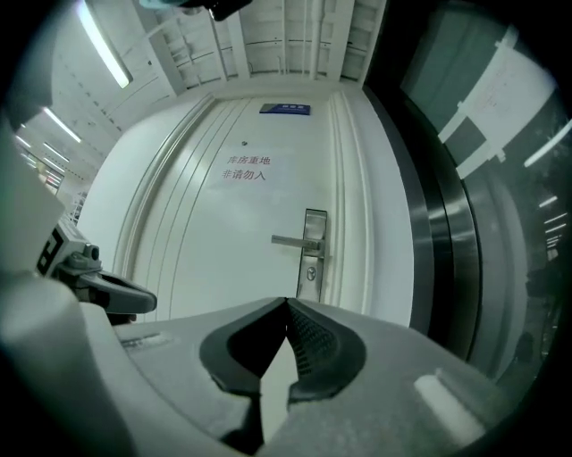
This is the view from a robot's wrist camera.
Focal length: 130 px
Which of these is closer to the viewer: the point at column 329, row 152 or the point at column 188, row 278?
the point at column 188, row 278
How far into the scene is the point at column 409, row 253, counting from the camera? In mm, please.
353 mm
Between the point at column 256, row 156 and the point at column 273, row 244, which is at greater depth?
the point at column 256, row 156
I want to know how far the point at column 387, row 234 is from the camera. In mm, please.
376 mm
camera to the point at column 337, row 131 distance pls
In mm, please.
525 mm
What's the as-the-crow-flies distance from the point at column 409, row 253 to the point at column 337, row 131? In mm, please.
582 mm
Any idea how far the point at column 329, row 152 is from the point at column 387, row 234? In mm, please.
395 mm
